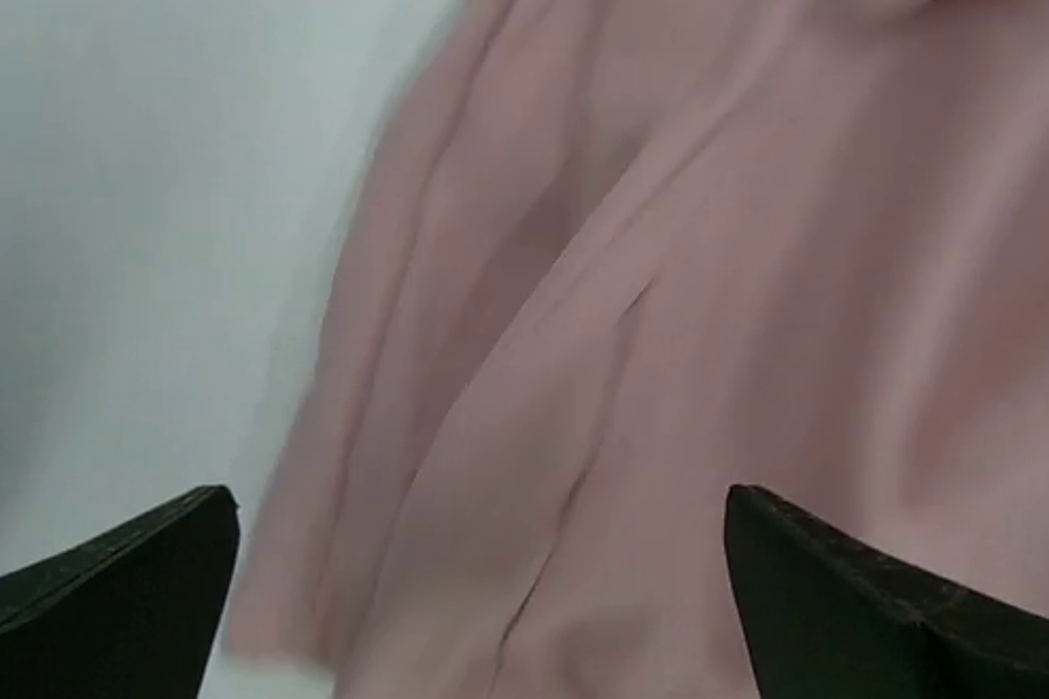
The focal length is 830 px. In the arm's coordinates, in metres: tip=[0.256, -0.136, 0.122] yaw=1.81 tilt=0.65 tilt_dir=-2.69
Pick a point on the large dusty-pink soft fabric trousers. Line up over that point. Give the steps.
Large dusty-pink soft fabric trousers: at (782, 190)
Spot straight below the gripper: (537, 385)
Offset right in the image: about 0.065 m
Offset up in the image: about 0.054 m
Image right, in the arm's axes = (cos(yaw), sin(yaw)) = (cos(1.81), sin(1.81)) = (-0.237, 0.972)
Image up, in the arm's axes = (-sin(yaw), cos(yaw)) = (-0.972, -0.237)
Move = offset right * image right + offset up * image up = 0.065 * (-0.237, 0.972) + 0.054 * (-0.972, -0.237) = (-0.068, 0.050) m
New position = tip + move = (0.256, -0.136) + (-0.068, 0.050) = (0.188, -0.086) m
Length of the move = sqrt((-0.068)^2 + 0.050^2) = 0.084 m
Already lined up (within 0.02 m)? 0.084 >= 0.02, so no
